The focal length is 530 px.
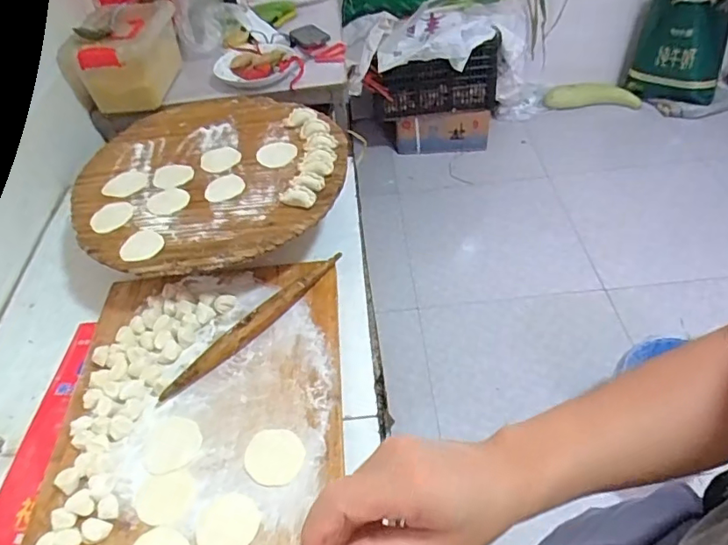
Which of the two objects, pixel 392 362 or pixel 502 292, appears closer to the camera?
pixel 392 362

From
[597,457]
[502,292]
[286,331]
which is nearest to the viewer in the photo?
[597,457]

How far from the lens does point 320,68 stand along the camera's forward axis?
135.3 centimetres

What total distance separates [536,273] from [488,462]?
5.144 ft

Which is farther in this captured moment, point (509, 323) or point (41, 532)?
point (509, 323)

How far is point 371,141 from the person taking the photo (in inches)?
97.60

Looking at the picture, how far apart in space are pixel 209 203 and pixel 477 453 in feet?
2.211

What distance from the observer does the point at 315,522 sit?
254 millimetres

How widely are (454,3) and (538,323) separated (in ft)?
4.693

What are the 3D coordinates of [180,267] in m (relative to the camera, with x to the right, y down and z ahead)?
(-0.264, -0.007, 0.760)

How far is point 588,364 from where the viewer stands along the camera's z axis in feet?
4.953

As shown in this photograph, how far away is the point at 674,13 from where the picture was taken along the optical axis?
1.951 m

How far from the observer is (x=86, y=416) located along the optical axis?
27.20 inches

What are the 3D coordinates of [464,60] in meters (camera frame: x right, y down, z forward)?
(0.379, -0.803, 2.001)

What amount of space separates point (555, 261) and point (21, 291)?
153.2 centimetres

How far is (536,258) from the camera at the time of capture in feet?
5.954

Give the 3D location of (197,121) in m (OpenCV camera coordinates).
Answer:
(-0.336, -0.306, 1.071)

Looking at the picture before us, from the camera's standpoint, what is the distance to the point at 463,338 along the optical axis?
64.54 inches

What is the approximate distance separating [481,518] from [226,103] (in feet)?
3.299

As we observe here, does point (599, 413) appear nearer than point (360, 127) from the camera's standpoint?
Yes

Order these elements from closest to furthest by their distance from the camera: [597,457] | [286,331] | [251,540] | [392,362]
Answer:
[597,457]
[251,540]
[286,331]
[392,362]

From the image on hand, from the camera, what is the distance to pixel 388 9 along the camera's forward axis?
2.181 metres

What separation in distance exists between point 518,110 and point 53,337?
2144 millimetres
